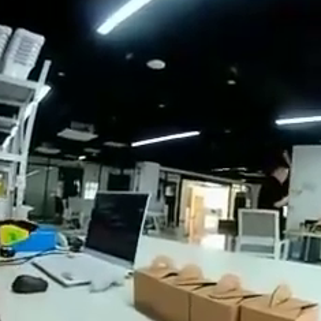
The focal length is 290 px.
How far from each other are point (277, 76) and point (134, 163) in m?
3.317

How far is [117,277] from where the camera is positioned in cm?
76.5

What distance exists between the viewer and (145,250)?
4.343ft

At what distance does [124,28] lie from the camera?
309.6 cm

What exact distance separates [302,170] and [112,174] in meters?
3.798

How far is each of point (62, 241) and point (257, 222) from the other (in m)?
2.416

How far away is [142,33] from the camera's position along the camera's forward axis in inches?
124.90

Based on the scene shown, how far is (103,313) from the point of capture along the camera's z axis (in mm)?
529

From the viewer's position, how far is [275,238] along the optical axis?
2.906 m

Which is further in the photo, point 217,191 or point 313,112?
point 217,191

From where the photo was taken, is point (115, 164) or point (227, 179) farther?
point (115, 164)

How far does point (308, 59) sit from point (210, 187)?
2878 mm

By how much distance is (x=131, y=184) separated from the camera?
5.743 m

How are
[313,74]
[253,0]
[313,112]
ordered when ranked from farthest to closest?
[313,112]
[313,74]
[253,0]

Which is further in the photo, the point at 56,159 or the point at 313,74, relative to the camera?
the point at 56,159

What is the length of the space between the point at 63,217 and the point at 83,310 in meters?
5.654

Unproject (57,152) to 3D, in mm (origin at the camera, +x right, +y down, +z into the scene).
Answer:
(-2291, -262, 6052)

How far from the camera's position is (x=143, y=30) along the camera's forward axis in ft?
10.225

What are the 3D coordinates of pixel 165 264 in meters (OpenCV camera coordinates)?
(0.005, 0.232, 0.626)

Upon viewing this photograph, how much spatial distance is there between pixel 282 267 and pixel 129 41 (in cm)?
314.0

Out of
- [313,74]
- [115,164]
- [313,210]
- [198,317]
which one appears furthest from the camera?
[115,164]

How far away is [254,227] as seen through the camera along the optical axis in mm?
3036

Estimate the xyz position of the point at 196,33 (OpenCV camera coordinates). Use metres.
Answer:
(0.284, -1.440, 3.036)
